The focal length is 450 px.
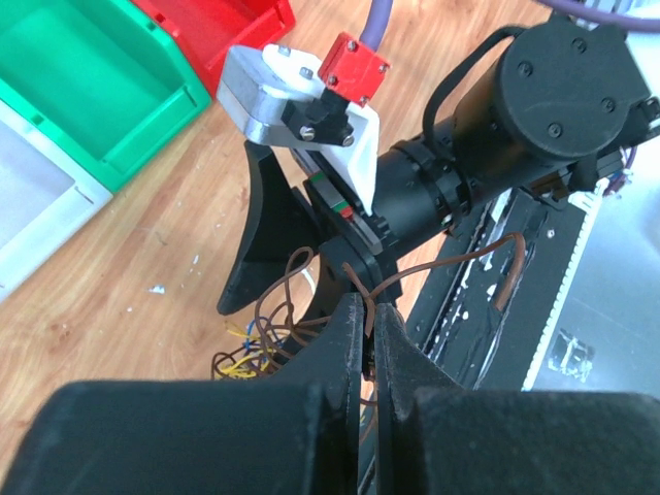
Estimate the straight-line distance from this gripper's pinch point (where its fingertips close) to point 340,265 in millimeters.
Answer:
57

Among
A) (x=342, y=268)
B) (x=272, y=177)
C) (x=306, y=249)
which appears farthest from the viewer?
(x=306, y=249)

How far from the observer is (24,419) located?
38.1 cm

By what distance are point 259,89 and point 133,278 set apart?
1.000 feet

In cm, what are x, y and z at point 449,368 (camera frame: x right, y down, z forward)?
(12.7, 12.9, 46.4)

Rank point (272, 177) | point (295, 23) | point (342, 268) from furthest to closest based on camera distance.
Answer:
point (295, 23) > point (272, 177) > point (342, 268)

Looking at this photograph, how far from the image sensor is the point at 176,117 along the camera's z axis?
405mm

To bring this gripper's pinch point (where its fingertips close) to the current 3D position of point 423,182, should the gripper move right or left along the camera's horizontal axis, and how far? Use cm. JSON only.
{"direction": "right", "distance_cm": 3.6}

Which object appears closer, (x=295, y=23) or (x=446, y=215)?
(x=446, y=215)

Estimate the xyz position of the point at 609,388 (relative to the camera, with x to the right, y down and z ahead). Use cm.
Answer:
(33.4, 16.8, 49.8)

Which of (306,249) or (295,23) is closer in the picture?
(306,249)

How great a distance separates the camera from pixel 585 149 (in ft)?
0.557

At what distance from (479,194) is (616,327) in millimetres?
406

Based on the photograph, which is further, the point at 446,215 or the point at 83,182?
the point at 83,182

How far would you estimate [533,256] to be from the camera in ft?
1.636

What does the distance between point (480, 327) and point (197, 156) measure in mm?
342

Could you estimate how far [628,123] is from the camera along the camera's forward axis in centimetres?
22.6

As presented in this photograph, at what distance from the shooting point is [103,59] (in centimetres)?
43.1

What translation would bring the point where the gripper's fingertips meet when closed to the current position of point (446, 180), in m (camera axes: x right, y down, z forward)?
(0.048, -0.055, 0.083)

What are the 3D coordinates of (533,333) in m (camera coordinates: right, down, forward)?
(0.232, 0.098, 0.487)

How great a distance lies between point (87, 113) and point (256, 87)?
1.079 feet

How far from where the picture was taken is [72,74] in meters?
0.424

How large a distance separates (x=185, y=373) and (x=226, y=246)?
0.395ft

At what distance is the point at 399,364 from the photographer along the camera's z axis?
0.088 m

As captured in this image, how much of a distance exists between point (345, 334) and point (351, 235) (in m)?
0.102

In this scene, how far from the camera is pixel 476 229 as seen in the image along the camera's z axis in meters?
0.498

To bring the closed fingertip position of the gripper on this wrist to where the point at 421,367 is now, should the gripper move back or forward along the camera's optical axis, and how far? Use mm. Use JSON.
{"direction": "back", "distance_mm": 62}
